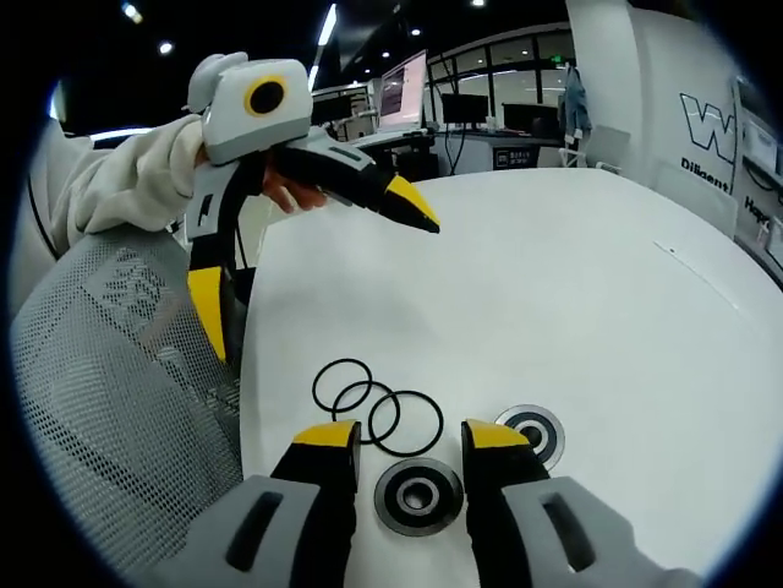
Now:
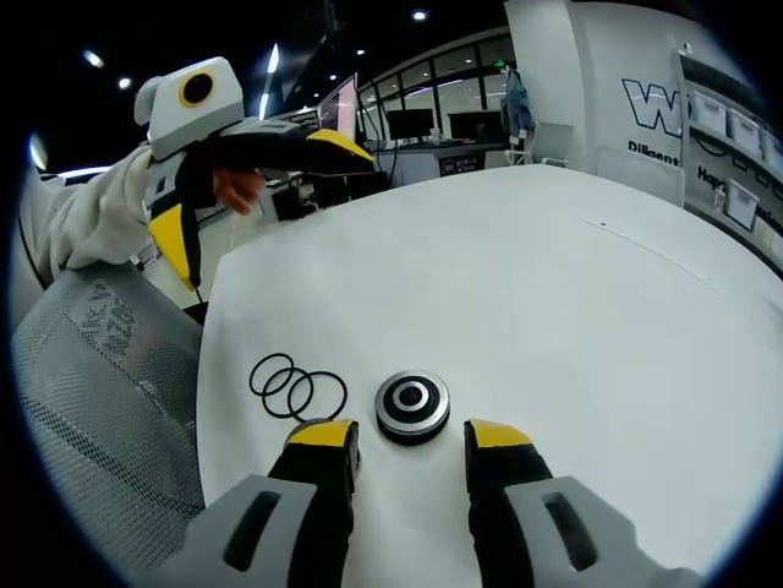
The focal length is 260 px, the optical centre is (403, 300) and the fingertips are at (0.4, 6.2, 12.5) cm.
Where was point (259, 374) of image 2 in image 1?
[327, 382]
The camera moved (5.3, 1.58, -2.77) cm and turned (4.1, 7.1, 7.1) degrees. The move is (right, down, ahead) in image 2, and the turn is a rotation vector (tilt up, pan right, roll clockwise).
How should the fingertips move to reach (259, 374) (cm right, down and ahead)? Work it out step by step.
In image 1: (327, 382)
Lens distortion: too large to triangulate
Depth ≈ 18.6 cm
Right of the camera ≈ -11.9 cm
Down from the camera ≈ 6.1 cm
From the fingertips = (right, down, depth) - fingertips = (-11.9, 6.1, 18.6) - (0.4, 6.2, 12.5) = (-12.3, -0.1, 6.1) cm
Between the fingers? no
